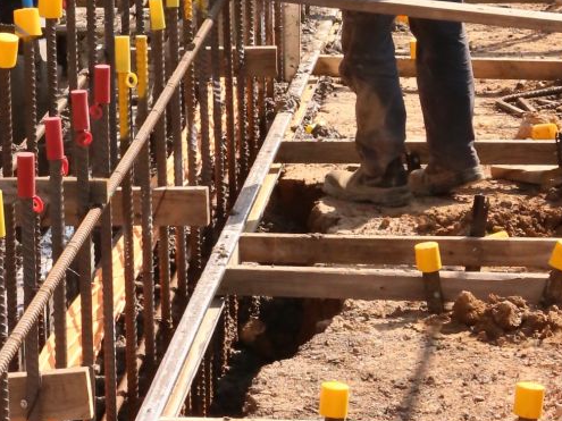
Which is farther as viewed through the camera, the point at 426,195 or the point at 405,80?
the point at 405,80

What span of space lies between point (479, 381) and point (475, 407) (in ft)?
0.52

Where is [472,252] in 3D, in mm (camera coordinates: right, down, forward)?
(578, 125, 5348)

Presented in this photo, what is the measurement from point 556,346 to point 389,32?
1417 mm

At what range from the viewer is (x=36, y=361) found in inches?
143

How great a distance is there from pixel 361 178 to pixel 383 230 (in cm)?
31

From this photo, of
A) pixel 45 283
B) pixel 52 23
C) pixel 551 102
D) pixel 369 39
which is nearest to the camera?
pixel 45 283

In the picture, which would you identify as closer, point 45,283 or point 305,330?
point 45,283

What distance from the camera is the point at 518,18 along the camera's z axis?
5454 mm

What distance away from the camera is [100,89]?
427 cm

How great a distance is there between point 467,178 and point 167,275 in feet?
4.83

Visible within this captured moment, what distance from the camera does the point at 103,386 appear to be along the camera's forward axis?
192 inches

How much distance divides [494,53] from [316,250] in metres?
2.85

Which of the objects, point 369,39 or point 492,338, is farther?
point 369,39

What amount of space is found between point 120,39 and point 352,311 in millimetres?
1239

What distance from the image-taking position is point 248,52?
20.9 feet

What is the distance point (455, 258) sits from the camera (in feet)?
17.5

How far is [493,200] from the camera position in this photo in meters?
6.03

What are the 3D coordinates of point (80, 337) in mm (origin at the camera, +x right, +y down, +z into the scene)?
(-506, 321, 4384)

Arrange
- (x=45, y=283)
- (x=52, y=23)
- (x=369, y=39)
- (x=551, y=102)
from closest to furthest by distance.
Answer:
(x=45, y=283)
(x=52, y=23)
(x=369, y=39)
(x=551, y=102)

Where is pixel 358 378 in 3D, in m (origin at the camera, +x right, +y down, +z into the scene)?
(0.21, 0.46, 4.84)

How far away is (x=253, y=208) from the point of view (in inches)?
230

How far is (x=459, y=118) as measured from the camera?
6020mm
